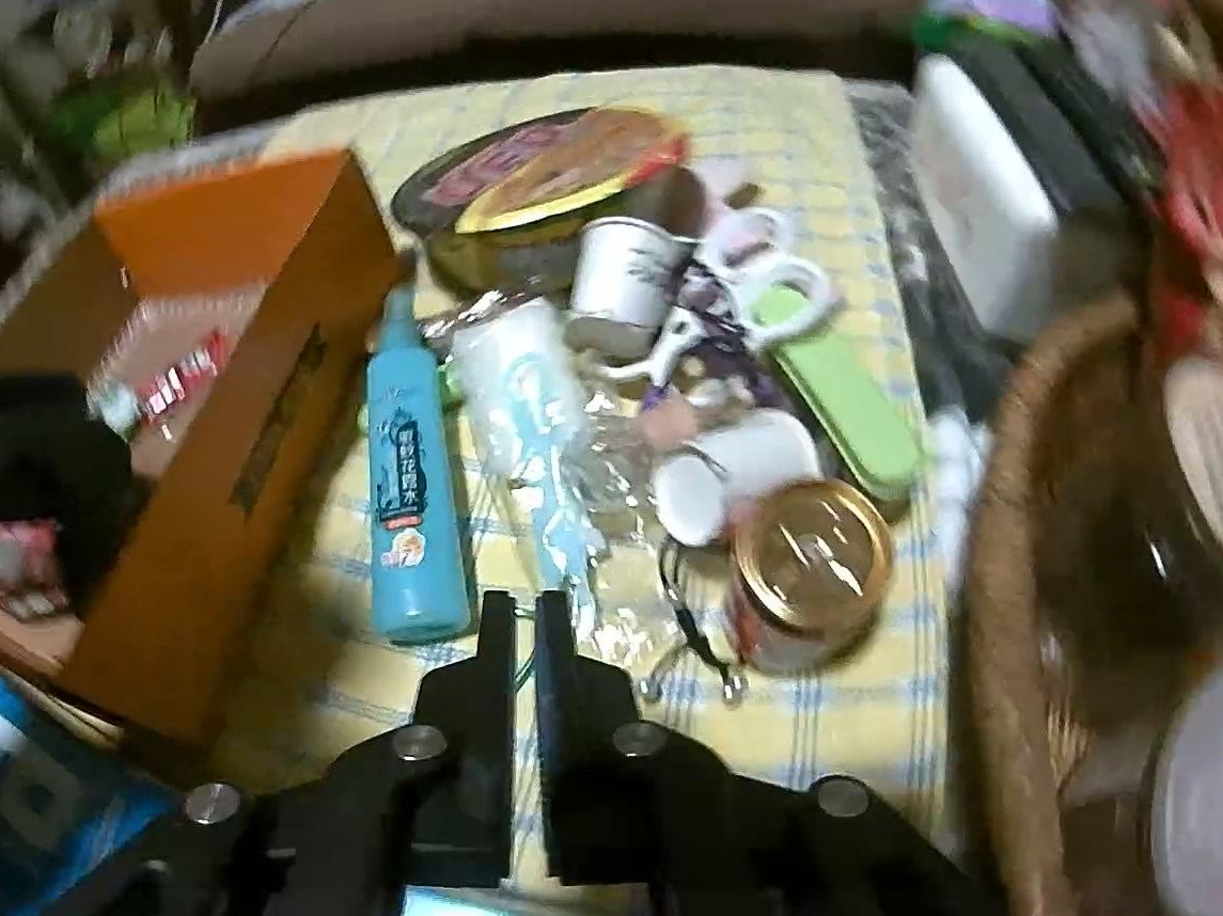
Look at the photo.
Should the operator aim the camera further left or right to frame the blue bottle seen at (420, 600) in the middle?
left
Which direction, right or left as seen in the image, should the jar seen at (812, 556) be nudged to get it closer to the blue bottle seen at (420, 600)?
left
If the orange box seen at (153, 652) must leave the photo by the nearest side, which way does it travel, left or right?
left
